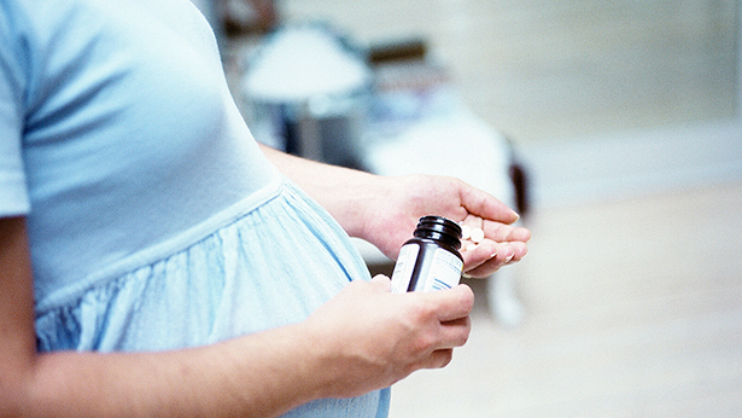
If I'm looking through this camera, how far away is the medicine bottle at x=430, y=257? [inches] 30.4 inches
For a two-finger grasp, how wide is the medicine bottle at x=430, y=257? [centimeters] 4.6 centimeters
